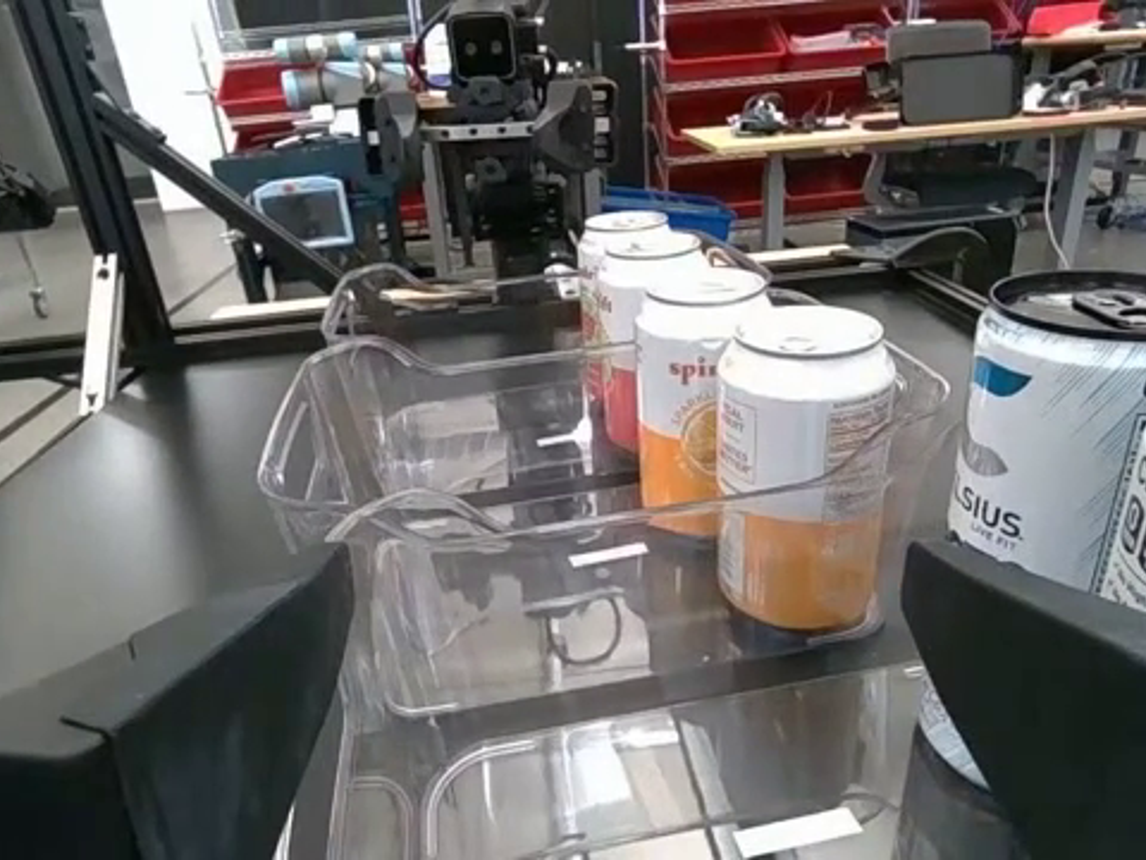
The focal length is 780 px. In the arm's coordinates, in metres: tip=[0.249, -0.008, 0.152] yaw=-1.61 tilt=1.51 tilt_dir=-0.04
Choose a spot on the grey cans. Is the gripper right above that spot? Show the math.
Grey cans: pixel (1092, 409)
Going straight down, the gripper lands: below the picture
Error right in the picture ≈ 0.115 m
Error up in the picture ≈ 0.077 m
Picture right, in the arm's axes = (cos(yaw), sin(yaw)) = (cos(-1.61), sin(-1.61)) = (-0.039, -0.999)
Picture up, in the arm's axes = (-sin(yaw), cos(yaw)) = (0.999, -0.039)
Move = error right × picture right + error up × picture up = 0.115 × (-0.039, -0.999) + 0.077 × (0.999, -0.039) = (0.072, -0.118) m
Target = tip + move = (0.249, -0.008) + (0.072, -0.118) = (0.321, -0.126) m
Length of the move = √(0.072² + (-0.118)²) = 0.138 m
Lined up (within 0.02 m)? 0.138 ≥ 0.02, so no
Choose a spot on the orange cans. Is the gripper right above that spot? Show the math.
Orange cans: pixel (805, 467)
Going straight down, the gripper lands: below the picture
Error right in the picture ≈ 0.073 m
Error up in the picture ≈ 0.157 m
Picture right, in the arm's axes = (cos(yaw), sin(yaw)) = (cos(-1.61), sin(-1.61)) = (-0.039, -0.999)
Picture up, in the arm's axes = (-sin(yaw), cos(yaw)) = (0.999, -0.039)
Move = error right × picture right + error up × picture up = 0.073 × (-0.039, -0.999) + 0.157 × (0.999, -0.039) = (0.154, -0.079) m
Target = tip + move = (0.249, -0.008) + (0.154, -0.079) = (0.403, -0.087) m
Length of the move = √(0.154² + (-0.079)²) = 0.173 m
Lined up (within 0.02 m)? 0.173 ≥ 0.02, so no
